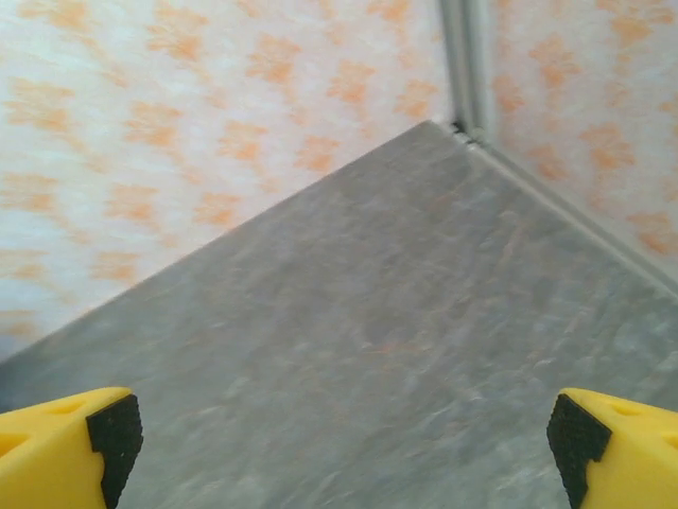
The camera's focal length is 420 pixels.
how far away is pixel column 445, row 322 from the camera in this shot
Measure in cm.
About 35.9 centimetres.
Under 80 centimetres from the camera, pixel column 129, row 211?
yes
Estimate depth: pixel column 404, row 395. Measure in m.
Depth: 0.332 metres.
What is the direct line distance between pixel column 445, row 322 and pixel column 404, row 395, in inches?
Roughly 2.8 inches in a straight line.
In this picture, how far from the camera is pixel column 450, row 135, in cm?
That's 51.3 centimetres.
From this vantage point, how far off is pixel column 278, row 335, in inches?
Roughly 16.1 inches.
